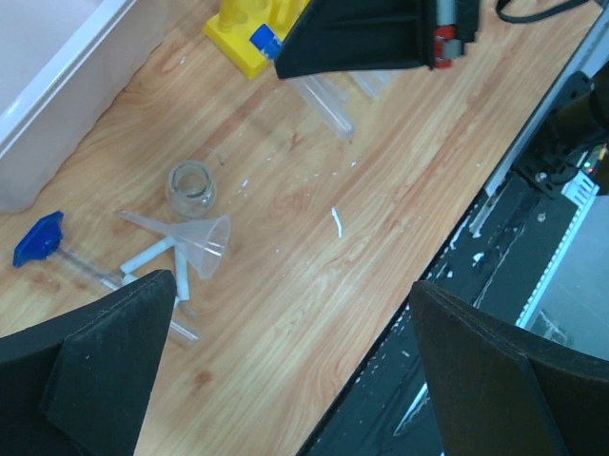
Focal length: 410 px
<question>Please estimate the real-world length of the blue cap near (39, 244), taking its longest visible dimension. (Unit: millimeters)</question>
<answer>51 millimeters</answer>
<question>From the camera, how far is the funnel (millimeters)?</question>
<answer>384 millimeters</answer>
<question>Please compute the straight-line distance between the funnel near (202, 235) and the blue cap near (39, 244). (Unit: millimeters)</question>
<answer>135 millimeters</answer>
<question>How far is the blue cap near (39, 244) from where the picture was taken (millimeters)?</question>
<answer>340 millimeters</answer>
